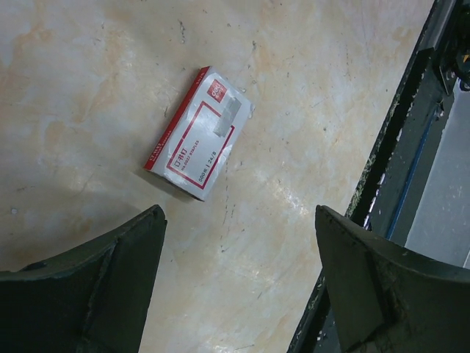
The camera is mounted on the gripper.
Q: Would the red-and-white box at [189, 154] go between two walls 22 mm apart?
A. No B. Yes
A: A
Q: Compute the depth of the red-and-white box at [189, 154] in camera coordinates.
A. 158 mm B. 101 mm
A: A
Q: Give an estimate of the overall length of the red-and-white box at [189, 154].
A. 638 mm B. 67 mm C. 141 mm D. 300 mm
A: B
